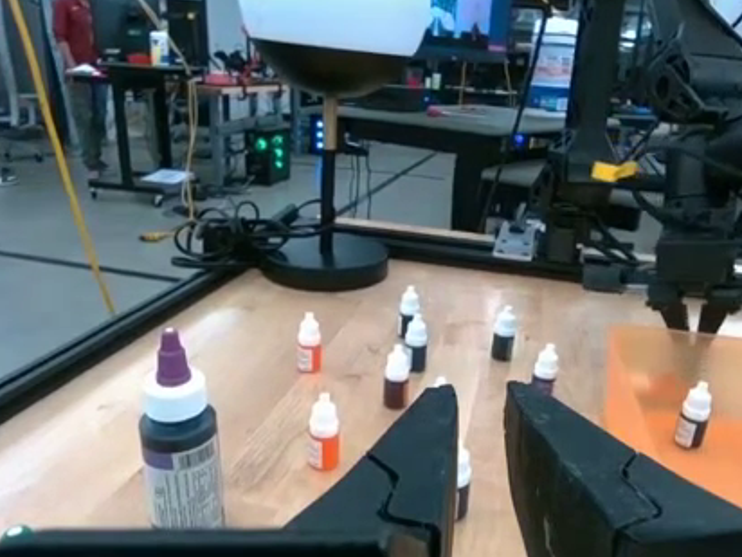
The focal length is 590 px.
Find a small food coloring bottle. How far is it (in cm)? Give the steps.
Pixel: (326, 422)
Opposite edges: (324, 393), (324, 469)
Size in the image = 469 - 393 = 76 px
Physical size ≈ 4.7 cm
Distance from the camera = focal length · physical size / size in the image = 590 · 4.7 / 76 = 36.5 cm
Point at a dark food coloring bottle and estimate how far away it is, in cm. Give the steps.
Pixel: (398, 359)
Opposite edges: (396, 346), (396, 408)
Size in the image = 408 - 346 = 62 px
Physical size ≈ 4.7 cm
Distance from the camera = focal length · physical size / size in the image = 590 · 4.7 / 62 = 44.7 cm
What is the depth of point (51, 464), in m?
0.351
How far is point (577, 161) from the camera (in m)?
0.667
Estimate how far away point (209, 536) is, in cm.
3.6
